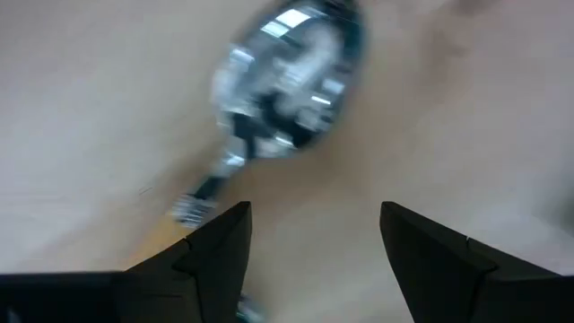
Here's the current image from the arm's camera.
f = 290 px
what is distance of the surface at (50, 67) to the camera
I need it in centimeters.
9.7
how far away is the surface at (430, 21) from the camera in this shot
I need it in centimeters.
9.6
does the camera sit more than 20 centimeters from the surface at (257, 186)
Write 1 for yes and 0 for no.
0
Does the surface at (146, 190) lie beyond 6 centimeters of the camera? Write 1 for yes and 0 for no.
1
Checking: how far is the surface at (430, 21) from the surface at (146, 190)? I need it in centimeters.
11.6
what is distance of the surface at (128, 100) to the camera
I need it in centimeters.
10.0
